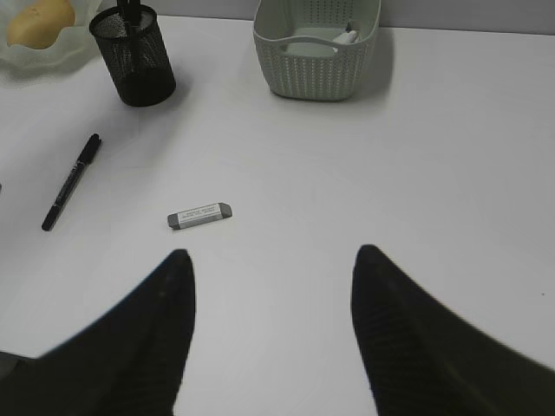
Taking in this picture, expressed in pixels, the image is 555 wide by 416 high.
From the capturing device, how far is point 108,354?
0.07 metres

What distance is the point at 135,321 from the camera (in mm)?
82

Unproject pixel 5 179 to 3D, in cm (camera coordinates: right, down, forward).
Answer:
(-31.7, -1.4, 49.7)

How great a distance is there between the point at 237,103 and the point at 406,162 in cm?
23.0

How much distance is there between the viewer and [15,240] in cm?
44.0

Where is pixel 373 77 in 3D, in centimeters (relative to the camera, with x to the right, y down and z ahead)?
(12.6, -15.4, 57.2)

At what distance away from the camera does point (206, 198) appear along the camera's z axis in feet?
1.51

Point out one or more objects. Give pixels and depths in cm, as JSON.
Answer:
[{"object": "black pen", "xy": [70, 182], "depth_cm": 47.9}, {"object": "eraser", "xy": [200, 216], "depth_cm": 43.1}, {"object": "desk", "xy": [451, 173], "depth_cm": 45.7}]

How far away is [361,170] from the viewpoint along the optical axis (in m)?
0.47

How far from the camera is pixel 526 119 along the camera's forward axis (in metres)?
0.50

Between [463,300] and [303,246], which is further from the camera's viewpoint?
[303,246]

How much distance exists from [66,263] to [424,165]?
0.38m

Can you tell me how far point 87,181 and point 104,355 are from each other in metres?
0.46

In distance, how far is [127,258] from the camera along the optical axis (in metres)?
0.42

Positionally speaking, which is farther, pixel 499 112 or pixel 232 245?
pixel 499 112

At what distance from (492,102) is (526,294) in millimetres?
256

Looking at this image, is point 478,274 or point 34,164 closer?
point 478,274

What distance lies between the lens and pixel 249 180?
47.1 cm
